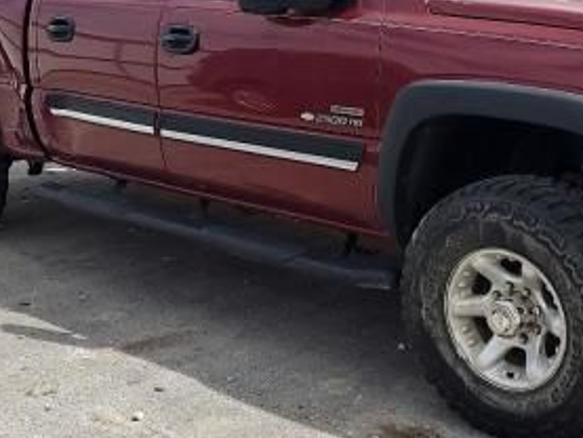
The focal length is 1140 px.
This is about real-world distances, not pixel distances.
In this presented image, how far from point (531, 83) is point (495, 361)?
0.94 m

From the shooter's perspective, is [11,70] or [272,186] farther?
[11,70]

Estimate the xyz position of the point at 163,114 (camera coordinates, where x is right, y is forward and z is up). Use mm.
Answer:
(-552, 4996, 453)

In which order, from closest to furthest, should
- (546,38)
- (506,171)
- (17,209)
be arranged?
(546,38), (506,171), (17,209)

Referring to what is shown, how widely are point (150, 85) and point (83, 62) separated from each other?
0.53 meters

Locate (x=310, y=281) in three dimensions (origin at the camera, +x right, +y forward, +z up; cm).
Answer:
(10, 575, -31)

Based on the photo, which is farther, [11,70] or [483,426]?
[11,70]

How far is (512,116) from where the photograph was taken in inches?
139

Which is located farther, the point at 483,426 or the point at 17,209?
the point at 17,209

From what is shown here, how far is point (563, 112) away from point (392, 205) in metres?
0.84

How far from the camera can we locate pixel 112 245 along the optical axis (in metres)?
6.55

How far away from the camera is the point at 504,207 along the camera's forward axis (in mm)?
3615

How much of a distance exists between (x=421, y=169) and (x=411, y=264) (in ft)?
1.13

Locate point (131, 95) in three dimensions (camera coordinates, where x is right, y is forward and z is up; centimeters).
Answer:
(-71, 516, 55)

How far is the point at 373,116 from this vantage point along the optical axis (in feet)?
13.3

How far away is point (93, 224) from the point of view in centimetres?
704

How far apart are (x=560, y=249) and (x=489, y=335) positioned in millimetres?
526

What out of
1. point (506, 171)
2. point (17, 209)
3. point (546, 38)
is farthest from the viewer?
point (17, 209)

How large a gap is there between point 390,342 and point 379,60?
4.53ft

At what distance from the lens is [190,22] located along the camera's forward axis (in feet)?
15.6

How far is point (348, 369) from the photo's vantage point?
4.54m

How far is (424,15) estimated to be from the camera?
12.7 feet

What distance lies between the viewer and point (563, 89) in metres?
3.41
